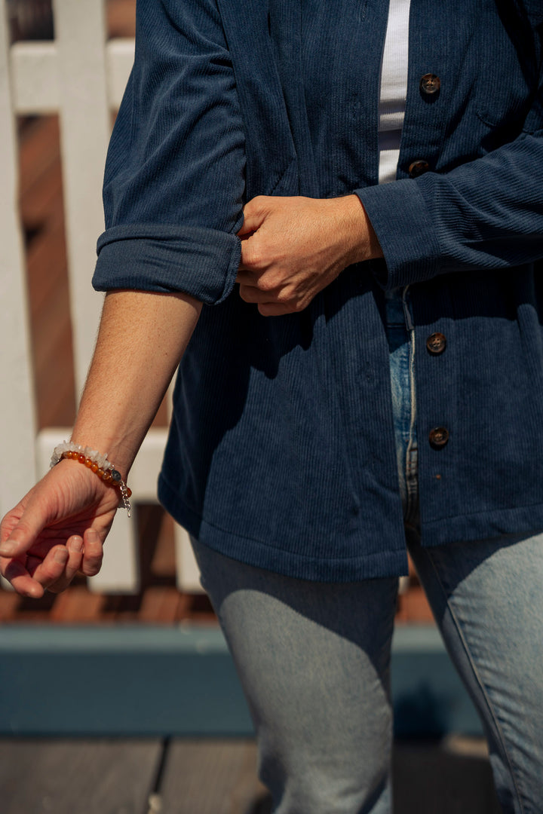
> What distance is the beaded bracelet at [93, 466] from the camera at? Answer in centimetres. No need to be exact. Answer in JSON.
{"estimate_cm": 119}
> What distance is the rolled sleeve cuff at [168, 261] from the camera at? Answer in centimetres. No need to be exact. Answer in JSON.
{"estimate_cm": 121}
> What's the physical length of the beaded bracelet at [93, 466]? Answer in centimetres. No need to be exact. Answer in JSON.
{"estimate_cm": 9}
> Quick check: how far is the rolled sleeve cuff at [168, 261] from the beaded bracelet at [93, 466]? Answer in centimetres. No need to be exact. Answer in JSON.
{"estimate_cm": 22}
